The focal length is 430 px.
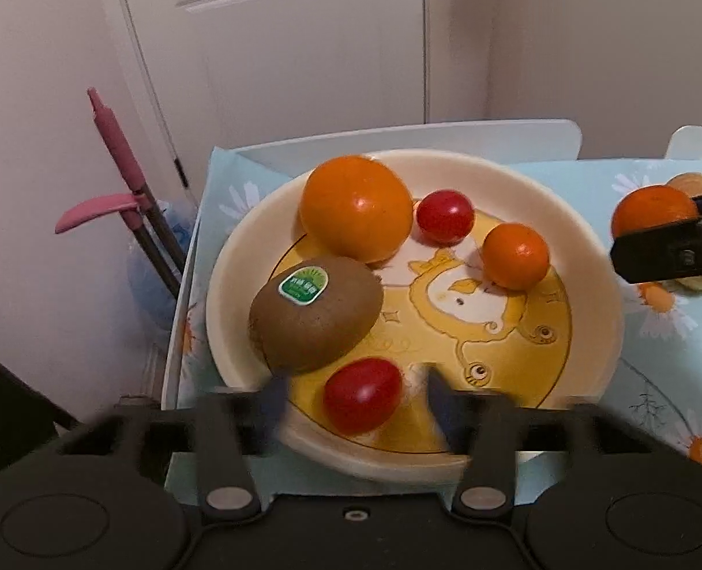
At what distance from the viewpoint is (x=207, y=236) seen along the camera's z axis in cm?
21.7

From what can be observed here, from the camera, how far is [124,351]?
2.987 feet

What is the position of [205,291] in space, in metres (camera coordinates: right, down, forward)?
(-0.069, 0.003, 0.197)

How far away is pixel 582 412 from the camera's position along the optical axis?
0.284 feet

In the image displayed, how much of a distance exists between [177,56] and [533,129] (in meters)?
1.027

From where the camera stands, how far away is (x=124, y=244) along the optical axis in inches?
38.30

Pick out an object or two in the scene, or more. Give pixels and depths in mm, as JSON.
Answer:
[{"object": "small red tomato", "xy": [445, 216], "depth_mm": 230}, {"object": "cream plate", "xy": [590, 246], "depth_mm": 200}, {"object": "kiwi", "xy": [315, 313], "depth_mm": 178}, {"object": "small mandarin", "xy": [514, 255], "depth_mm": 201}]

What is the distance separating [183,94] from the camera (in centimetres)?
104.7

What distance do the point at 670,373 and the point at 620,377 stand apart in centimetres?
3.4

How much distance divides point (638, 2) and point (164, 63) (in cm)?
108.5

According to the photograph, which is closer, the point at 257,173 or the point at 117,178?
the point at 257,173

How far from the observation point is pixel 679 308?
206 mm

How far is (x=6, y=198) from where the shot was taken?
0.535m

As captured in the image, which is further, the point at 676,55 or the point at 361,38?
the point at 361,38

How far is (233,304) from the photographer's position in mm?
203

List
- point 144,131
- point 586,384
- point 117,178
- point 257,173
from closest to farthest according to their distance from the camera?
point 586,384
point 257,173
point 117,178
point 144,131

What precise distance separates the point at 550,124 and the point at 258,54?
0.950 meters

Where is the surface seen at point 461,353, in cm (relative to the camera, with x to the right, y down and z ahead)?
(5.3, 3.3, 19.9)
